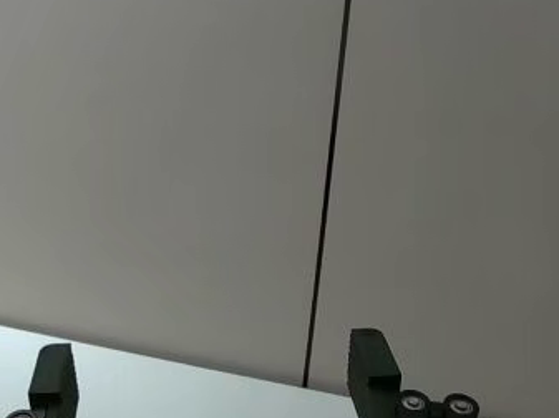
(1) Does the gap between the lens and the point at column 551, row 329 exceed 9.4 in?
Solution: yes
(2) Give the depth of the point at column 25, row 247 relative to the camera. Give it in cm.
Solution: about 58.4 cm
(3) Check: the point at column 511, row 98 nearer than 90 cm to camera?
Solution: yes
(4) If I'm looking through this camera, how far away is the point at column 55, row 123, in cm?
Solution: about 53.0 cm
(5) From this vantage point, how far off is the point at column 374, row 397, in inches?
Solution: about 6.4 in
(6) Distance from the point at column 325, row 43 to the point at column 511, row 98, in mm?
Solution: about 131 mm
